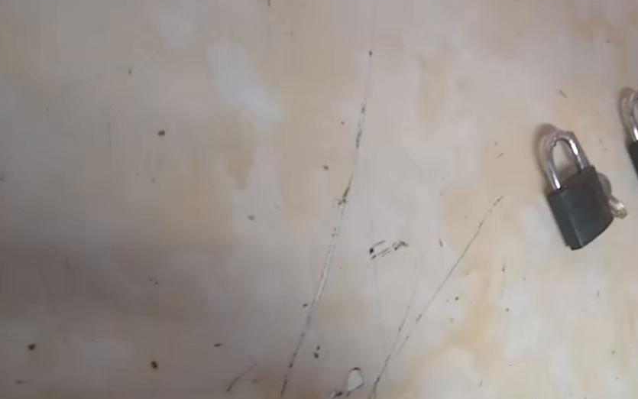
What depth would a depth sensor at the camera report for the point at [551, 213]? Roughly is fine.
Depth: 22 cm.
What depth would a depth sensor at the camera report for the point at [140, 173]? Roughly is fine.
Depth: 16 cm.
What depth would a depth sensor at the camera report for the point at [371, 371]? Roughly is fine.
Depth: 17 cm.
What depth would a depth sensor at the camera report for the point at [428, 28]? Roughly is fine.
Depth: 22 cm.
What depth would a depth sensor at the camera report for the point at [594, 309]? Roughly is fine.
Depth: 22 cm.
